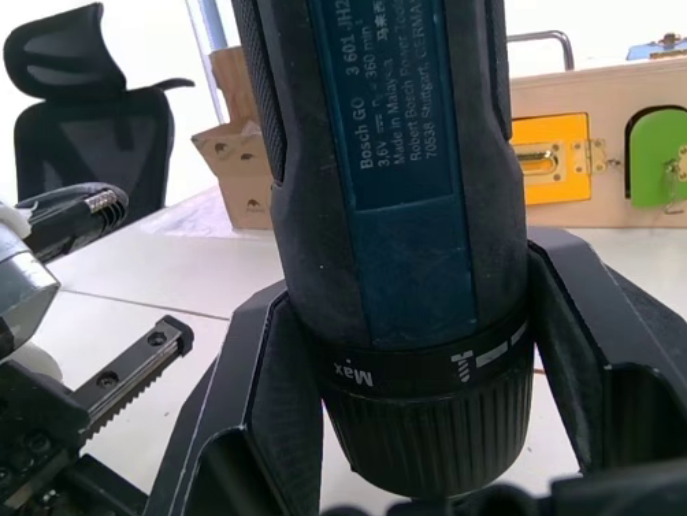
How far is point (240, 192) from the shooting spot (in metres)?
0.573

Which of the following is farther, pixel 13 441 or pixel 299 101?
pixel 13 441

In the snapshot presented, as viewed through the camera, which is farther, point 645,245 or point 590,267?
point 645,245

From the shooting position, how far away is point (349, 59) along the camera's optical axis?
0.200 feet

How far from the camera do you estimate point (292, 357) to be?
7.8 cm

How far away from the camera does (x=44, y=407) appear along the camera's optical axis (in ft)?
0.398

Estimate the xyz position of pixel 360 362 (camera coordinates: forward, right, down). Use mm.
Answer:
(76, 2, 15)

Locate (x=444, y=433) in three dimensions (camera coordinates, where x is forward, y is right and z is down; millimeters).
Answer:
(81, 15, 27)

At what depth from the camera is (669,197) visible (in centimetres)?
38.3

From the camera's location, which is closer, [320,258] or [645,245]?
[320,258]

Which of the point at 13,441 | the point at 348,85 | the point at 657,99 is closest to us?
the point at 348,85

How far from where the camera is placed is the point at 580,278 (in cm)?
7.0

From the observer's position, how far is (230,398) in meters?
0.065

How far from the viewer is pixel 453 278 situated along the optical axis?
0.069 meters

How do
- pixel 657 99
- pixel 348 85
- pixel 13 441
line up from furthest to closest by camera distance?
pixel 657 99, pixel 13 441, pixel 348 85

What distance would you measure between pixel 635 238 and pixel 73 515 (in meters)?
0.397

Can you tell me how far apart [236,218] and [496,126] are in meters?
0.537

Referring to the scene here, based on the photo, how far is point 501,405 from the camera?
0.082 m

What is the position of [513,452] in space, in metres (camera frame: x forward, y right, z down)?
(0.092, 0.030, 0.034)

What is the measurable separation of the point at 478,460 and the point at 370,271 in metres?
0.041

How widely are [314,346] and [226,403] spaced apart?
19 mm

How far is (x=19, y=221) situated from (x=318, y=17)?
2.87 inches

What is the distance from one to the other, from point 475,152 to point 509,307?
0.024 meters
